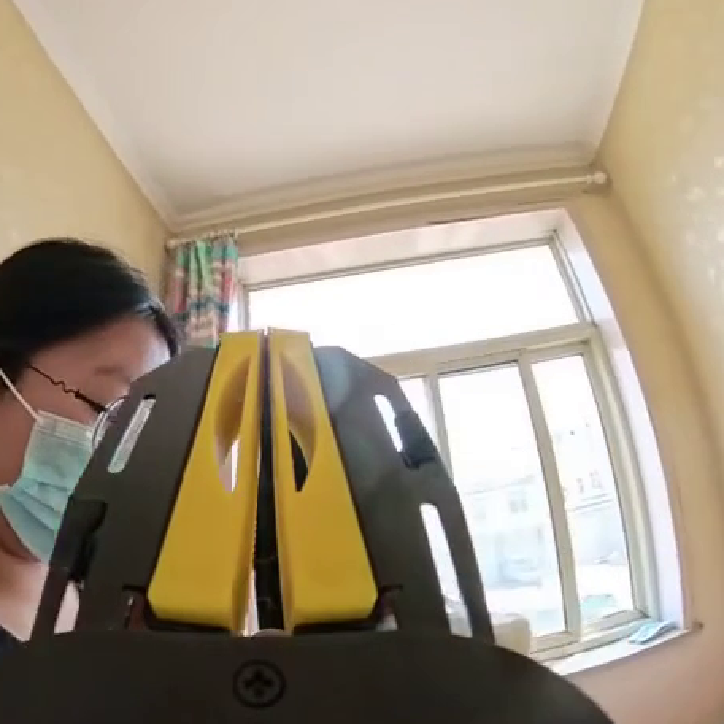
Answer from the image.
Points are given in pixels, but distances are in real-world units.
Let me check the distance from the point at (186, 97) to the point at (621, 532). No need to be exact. 2.7 meters.
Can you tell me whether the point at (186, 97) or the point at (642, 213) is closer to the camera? The point at (186, 97).
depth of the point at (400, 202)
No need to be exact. 2.1 meters.
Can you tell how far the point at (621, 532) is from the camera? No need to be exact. 1.8 meters.
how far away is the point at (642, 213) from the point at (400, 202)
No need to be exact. 1.2 meters.
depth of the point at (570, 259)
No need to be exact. 2.2 meters.
